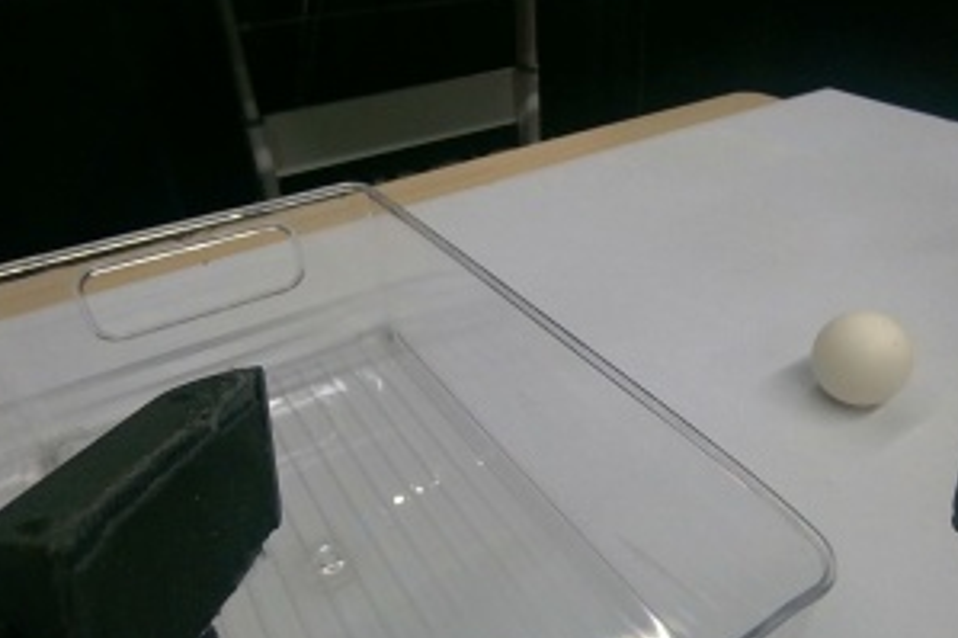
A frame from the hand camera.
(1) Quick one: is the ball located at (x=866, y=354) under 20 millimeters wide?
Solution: No.
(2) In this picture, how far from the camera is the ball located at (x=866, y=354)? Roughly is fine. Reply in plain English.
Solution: The camera sees the ball located at (x=866, y=354) at a depth of 28 centimeters.
